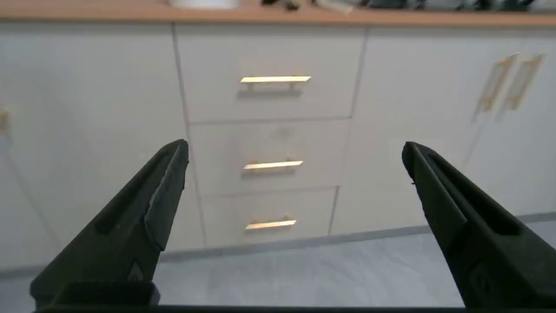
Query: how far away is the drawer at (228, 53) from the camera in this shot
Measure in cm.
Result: 60.0 cm
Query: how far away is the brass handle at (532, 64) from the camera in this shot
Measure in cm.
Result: 74.7 cm
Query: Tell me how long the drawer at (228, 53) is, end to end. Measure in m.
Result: 0.400 m
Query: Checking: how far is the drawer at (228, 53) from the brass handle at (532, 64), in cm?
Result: 79.3 cm
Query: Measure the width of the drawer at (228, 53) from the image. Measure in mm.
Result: 212 mm
